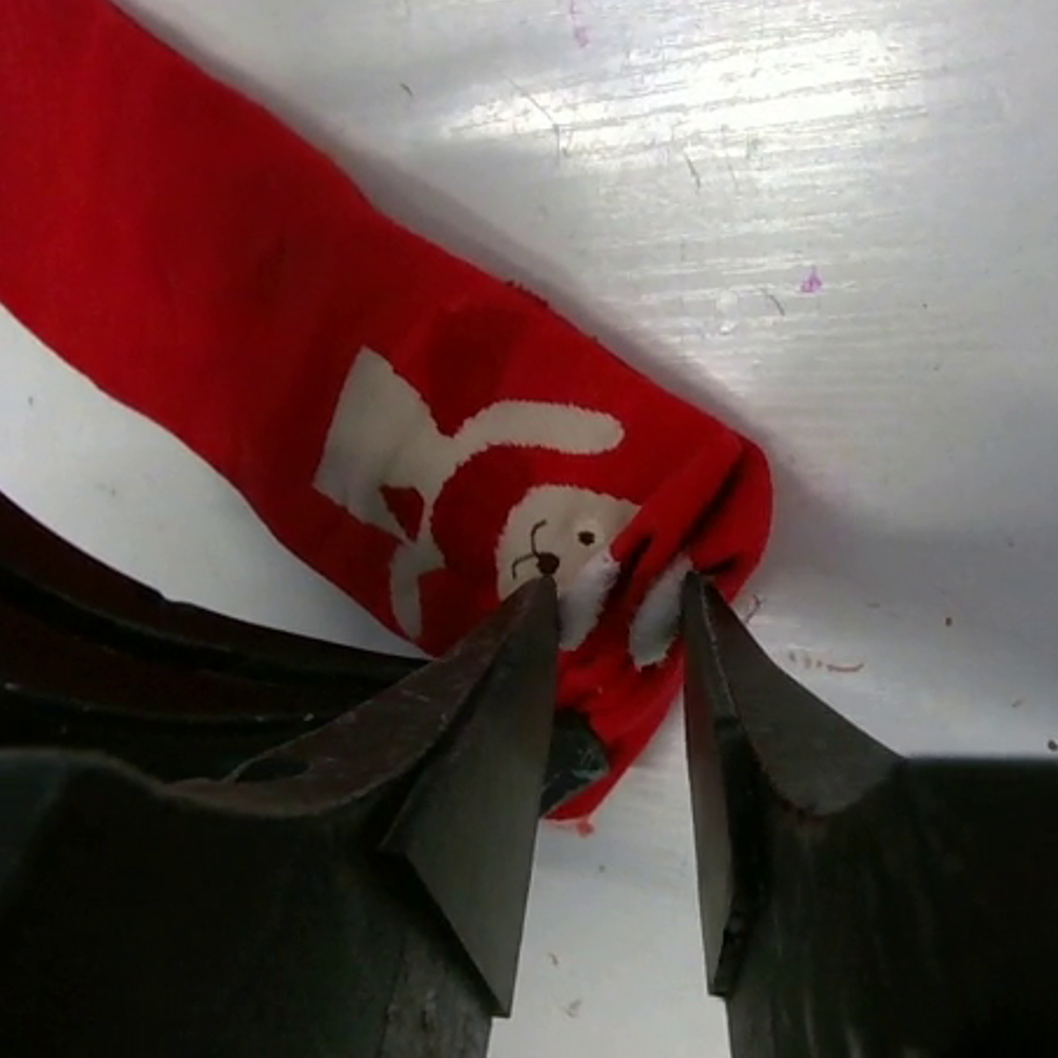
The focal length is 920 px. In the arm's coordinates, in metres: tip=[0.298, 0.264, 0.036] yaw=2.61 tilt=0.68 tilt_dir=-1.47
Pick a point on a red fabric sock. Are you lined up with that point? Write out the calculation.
Red fabric sock: at (441, 443)
Spot straight below the gripper: (646, 581)
Offset right in the image ≈ -0.044 m
Offset up in the image ≈ 0.018 m
Image right, in the arm's axes = (cos(yaw), sin(yaw)) = (cos(2.61), sin(2.61)) = (-0.862, 0.507)
Image up, in the arm's axes = (-sin(yaw), cos(yaw)) = (-0.507, -0.862)
Move = offset right * image right + offset up * image up = -0.044 * (-0.862, 0.507) + 0.018 * (-0.507, -0.862) = (0.029, -0.038) m
New position = tip + move = (0.298, 0.264) + (0.029, -0.038) = (0.327, 0.226) m
Distance to move = sqrt(0.029^2 + (-0.038)^2) = 0.048 m
Lined up (within 0.02 m)? 0.048 >= 0.02, so no
